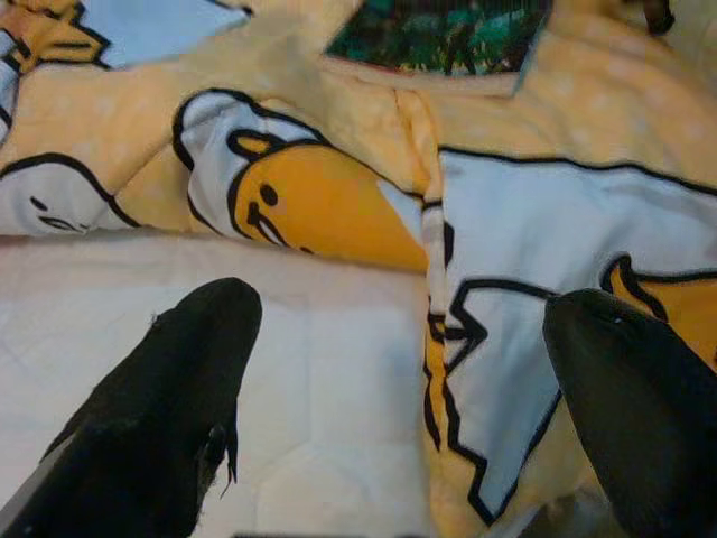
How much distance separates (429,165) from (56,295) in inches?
10.27

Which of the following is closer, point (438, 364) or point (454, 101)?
point (438, 364)

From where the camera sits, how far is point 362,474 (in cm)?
23.7

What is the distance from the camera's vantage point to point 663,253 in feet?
0.78

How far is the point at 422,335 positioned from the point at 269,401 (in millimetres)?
92

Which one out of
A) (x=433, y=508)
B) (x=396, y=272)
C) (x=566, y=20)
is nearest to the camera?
(x=433, y=508)

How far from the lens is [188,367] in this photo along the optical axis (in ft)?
0.22

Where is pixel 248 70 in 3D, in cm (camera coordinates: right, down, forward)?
(-6.7, -11.7, 26.3)

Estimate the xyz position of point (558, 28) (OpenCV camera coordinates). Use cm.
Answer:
(12.7, -16.0, 29.7)

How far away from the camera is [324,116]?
10.84 inches

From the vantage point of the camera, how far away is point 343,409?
0.810 feet

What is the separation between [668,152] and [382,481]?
23.2cm

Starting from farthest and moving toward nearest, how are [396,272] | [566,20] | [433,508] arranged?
[566,20] > [396,272] > [433,508]

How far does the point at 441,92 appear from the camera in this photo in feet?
0.92

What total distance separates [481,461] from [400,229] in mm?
122

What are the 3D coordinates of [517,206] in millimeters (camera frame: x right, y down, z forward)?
(77, -33, 230)

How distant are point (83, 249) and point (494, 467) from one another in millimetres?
299

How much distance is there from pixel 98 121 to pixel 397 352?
0.692 ft

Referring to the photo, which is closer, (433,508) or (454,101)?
(433,508)

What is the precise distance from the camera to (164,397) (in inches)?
2.42

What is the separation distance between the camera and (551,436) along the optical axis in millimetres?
251

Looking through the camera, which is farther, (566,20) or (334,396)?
(566,20)

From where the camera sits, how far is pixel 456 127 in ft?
0.84
